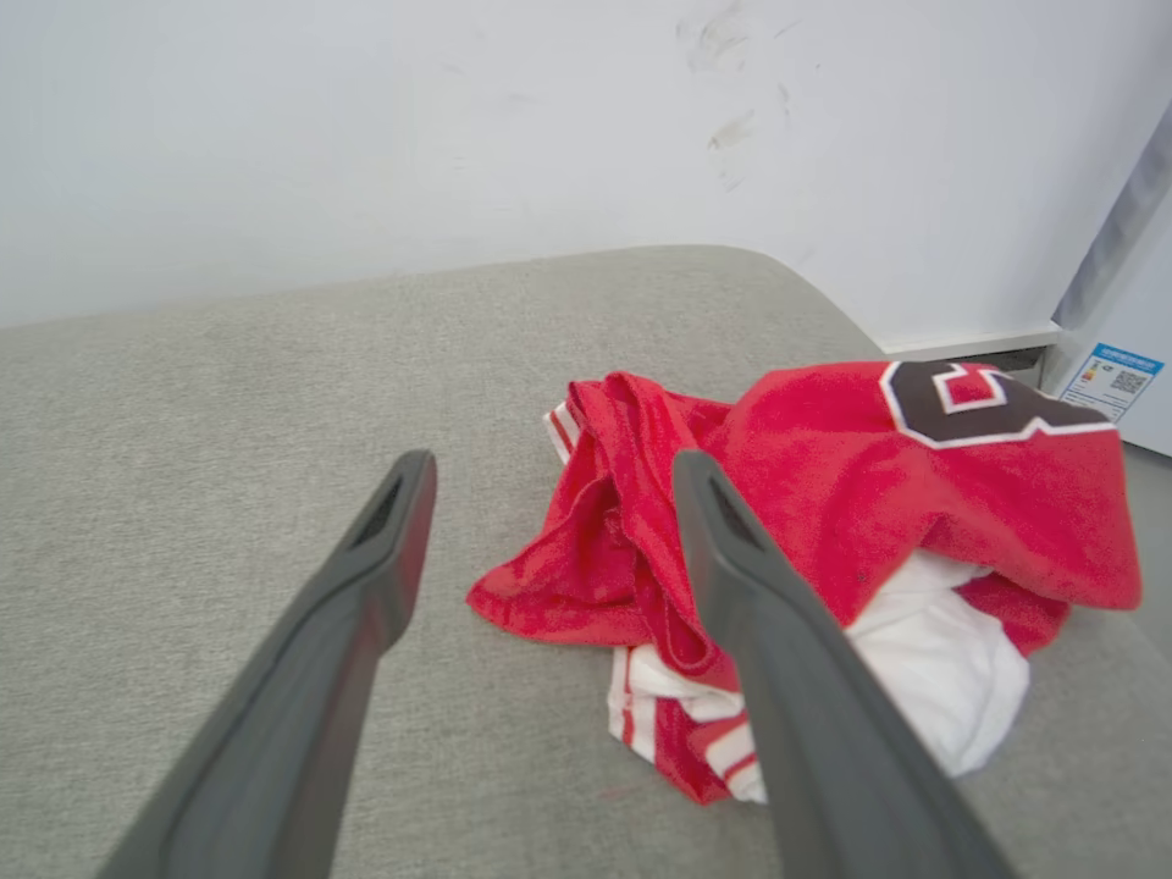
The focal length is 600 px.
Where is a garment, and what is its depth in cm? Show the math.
Pixel: (932, 480)
Endpoints: (469, 594), (1137, 568)
Size in the image = sqrt((1137 - 469)^2 + (594 - 568)^2) = 669 px
Physical size ≈ 23.6 cm
Depth = focal length * physical size / size in the image = 600 * 23.6 / 669 = 21.2 cm
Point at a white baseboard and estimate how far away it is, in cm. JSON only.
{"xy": [974, 343], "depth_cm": 79.2}
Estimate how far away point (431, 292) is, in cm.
41.2
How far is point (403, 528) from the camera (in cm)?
8.8
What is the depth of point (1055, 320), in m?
0.797
